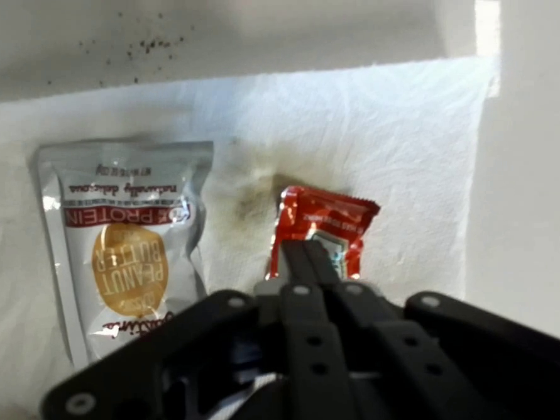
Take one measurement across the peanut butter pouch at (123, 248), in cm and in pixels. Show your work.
Actual size ≈ 6.1 cm
Opposite edges: (52, 256), (199, 240)
Apparent size = √((199 - 52)² + (256 - 240)²) = 148 px
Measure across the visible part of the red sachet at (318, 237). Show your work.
Actual size ≈ 3.7 cm
Opposite edges: (275, 229), (362, 247)
Apparent size = √((362 - 275)² + (247 - 229)²) = 89 px
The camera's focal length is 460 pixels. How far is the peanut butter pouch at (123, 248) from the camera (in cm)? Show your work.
Distance from the camera = focal length × actual size / apparent size = 460 × 6.1 / 148 = 19.0 cm
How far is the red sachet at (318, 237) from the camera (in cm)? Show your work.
Distance from the camera = focal length × actual size / apparent size = 460 × 3.7 / 89 = 19.1 cm
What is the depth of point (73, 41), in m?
0.18
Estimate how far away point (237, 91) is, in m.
0.17
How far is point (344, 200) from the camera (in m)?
0.19
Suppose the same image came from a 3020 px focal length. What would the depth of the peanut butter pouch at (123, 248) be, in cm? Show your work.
Distance from the camera = focal length × actual size / apparent size = 3020 × 6.1 / 148 = 124.5 cm
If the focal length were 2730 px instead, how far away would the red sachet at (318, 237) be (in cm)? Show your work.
Distance from the camera = focal length × actual size / apparent size = 2730 × 3.7 / 89 = 113.5 cm
